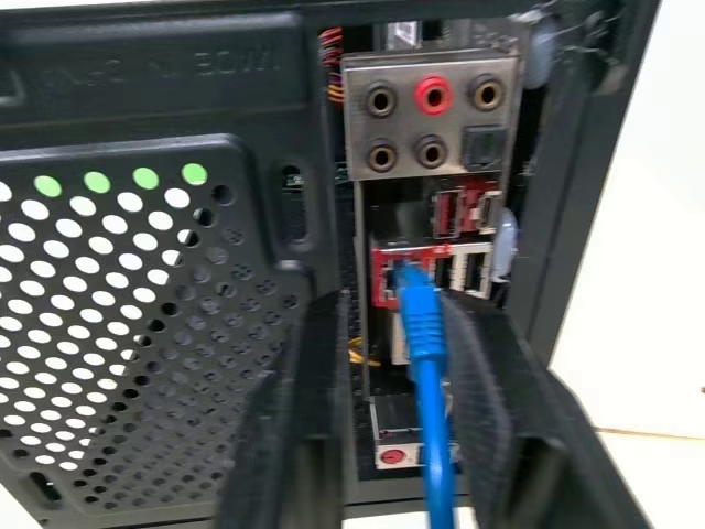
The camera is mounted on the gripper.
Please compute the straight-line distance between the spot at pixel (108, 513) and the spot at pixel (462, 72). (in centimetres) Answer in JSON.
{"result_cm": 19}
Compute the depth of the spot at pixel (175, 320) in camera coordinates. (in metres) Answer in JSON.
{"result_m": 0.12}
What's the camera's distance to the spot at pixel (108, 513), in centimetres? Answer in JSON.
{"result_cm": 16}
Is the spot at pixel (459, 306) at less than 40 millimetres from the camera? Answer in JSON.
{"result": false}
